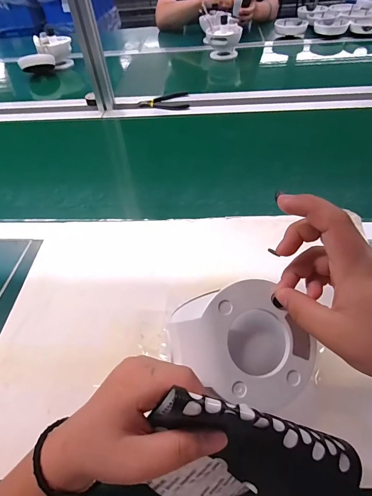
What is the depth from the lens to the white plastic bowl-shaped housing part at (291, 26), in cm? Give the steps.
Opposite edges: (274, 25), (308, 25)
Physical size across the line of sight ≈ 13.1 cm
Apparent size = 308 - 274 = 34 px
Focal length ≈ 310 px
Distance from the camera = focal length × physical size / apparent size = 310 × 13.1 / 34 = 119.4 cm
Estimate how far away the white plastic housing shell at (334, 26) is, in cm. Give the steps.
Opposite edges: (313, 28), (349, 25)
Physical size across the line of sight ≈ 13.2 cm
Apparent size = √((349 - 313)² + (28 - 25)²) = 36 px
Distance from the camera = focal length × physical size / apparent size = 310 × 13.2 / 36 = 113.7 cm
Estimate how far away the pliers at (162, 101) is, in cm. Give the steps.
Opposite edges: (140, 102), (188, 96)
Physical size across the line of sight ≈ 13.0 cm
Apparent size = √((188 - 140)² + (102 - 96)²) = 48 px
Distance from the camera = focal length × physical size / apparent size = 310 × 13.0 / 48 = 84.0 cm
